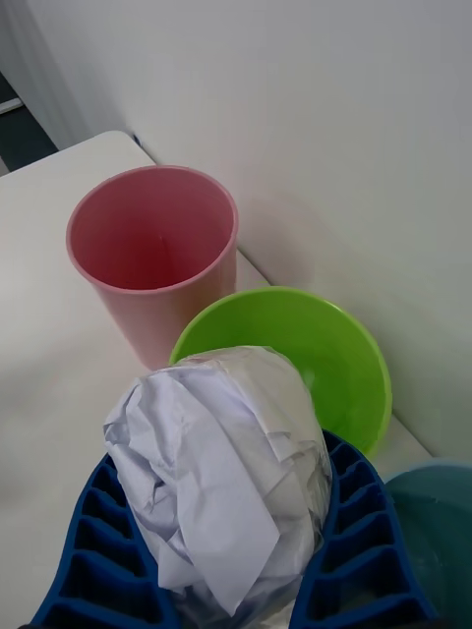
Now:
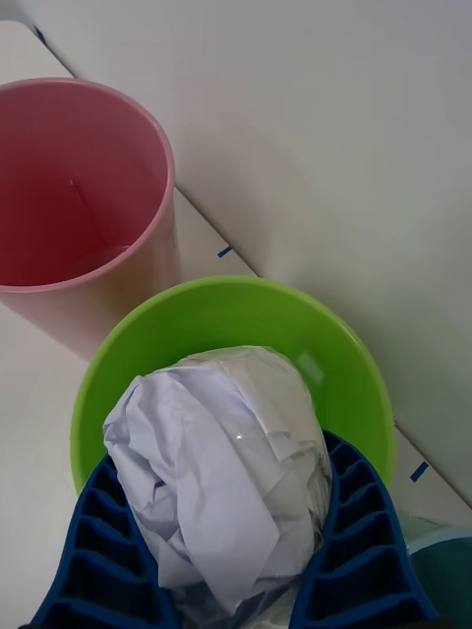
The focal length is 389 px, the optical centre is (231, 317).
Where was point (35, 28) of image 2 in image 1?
[133, 135]
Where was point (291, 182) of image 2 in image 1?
[322, 233]
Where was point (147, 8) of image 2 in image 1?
[220, 120]
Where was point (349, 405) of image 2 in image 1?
[362, 385]
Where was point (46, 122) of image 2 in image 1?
[150, 193]
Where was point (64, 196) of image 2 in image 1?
[153, 245]
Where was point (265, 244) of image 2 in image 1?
[303, 285]
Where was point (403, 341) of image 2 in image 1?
[415, 355]
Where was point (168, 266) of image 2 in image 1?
[229, 290]
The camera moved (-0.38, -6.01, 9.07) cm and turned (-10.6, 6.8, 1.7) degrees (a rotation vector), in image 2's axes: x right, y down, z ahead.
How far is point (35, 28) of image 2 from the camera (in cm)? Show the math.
In image 1: (133, 135)
Lens distortion: too large to triangulate
Depth by eye ≈ 57.2 cm
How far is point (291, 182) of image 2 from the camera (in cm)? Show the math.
In image 1: (322, 233)
Lens distortion: small
Without the rotation = (322, 233) rotated by (10.6, -6.8, -1.7) degrees = (275, 154)
Parallax in y = 154 − 182 = -28 px
Pixels from centre = 154 − 317 = -163 px
Depth = (focal length × move down − pixels from centre × move ahead) / parallax = (389 × (-6.01) − (-163) × 9.07) / (-28) = (-2337.89 − (-1478.41)) / (-28) = -859.48 / (-28) = 30.7 cm
